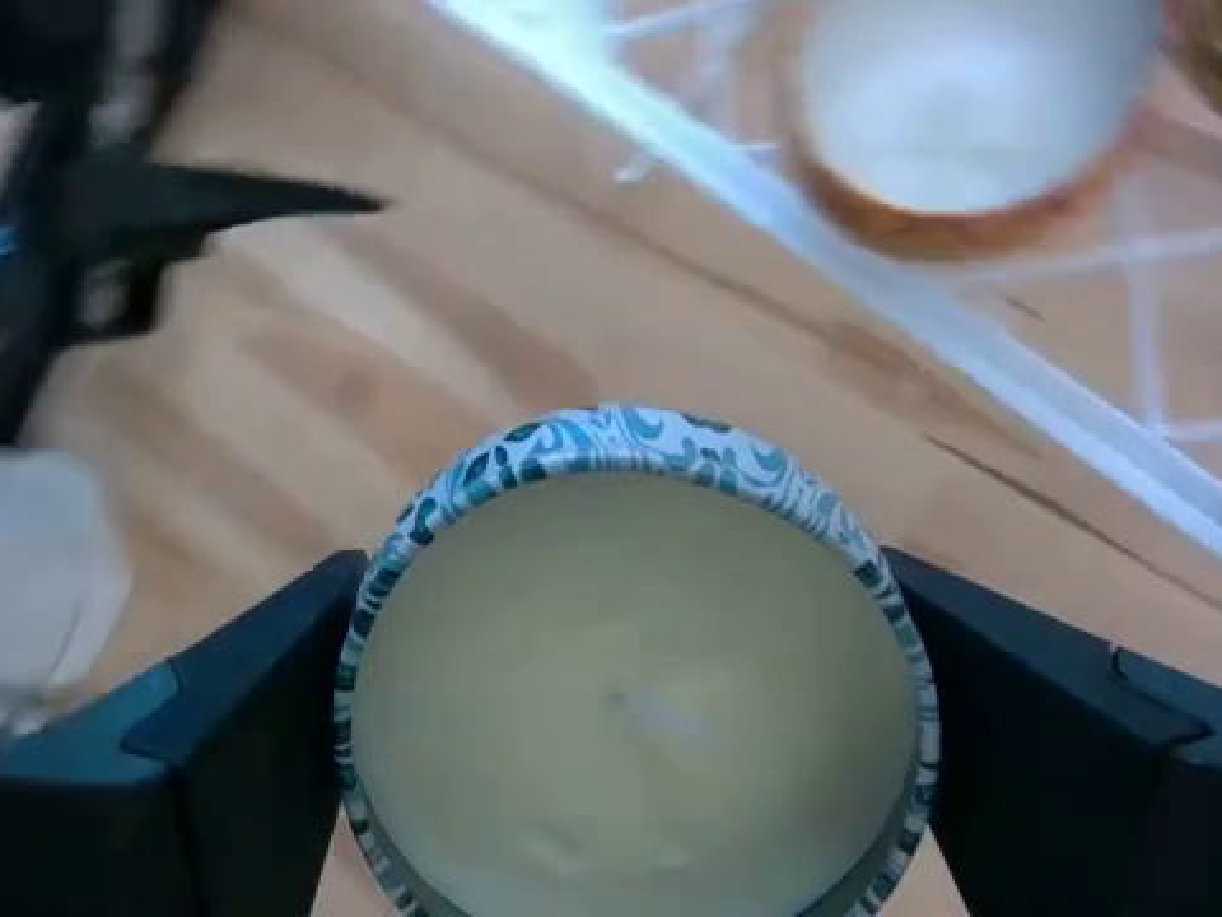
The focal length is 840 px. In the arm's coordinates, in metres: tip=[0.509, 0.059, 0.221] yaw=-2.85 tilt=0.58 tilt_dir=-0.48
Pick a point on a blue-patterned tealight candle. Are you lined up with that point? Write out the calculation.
Blue-patterned tealight candle: pixel (635, 711)
Spot straight below the gripper: (631, 598)
Offset right in the image ≈ 0.009 m
Offset up in the image ≈ -0.008 m
Image right, in the arm's axes = (cos(yaw), sin(yaw)) = (cos(-2.85), sin(-2.85)) = (-0.958, -0.287)
Image up, in the arm's axes = (-sin(yaw), cos(yaw)) = (0.287, -0.958)
Move = offset right · image right + offset up · image up = 0.009 · (-0.958, -0.287) + (-0.008) · (0.287, -0.958) = (-0.011, 0.005) m
New position = tip + move = (0.509, 0.059) + (-0.011, 0.005) = (0.498, 0.064) m
Distance to move = √((-0.011)² + 0.005²) = 0.012 m
Lined up (within 0.02 m)? 0.012 < 0.02, so yes
